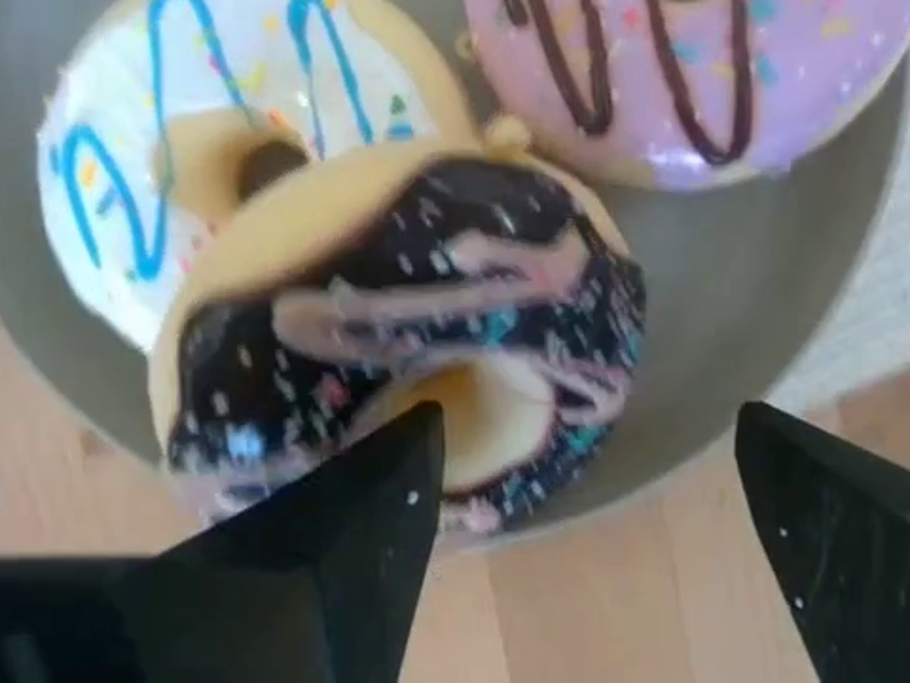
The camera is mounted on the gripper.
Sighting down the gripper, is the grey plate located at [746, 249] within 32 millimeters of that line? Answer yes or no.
No
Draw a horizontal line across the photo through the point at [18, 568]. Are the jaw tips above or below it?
The jaw tips appear above the point at [18, 568] in the photo.
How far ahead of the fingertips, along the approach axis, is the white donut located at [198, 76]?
Roughly 1.7 centimeters ahead of the tips.
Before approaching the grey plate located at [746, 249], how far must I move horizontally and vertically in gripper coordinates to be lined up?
The in-plane displacement from the gripper axis to the grey plate located at [746, 249] amounts to 3.4 centimeters to the right and 2.9 centimeters up.
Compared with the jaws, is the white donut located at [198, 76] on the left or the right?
Left, no doubt.
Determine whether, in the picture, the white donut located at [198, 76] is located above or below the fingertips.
The white donut located at [198, 76] appears above the fingertips in the picture.
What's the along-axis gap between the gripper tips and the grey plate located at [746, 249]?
3.1 centimeters or so.
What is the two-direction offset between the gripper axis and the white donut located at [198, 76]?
It's 6.8 centimeters to the left and 6.1 centimeters up.
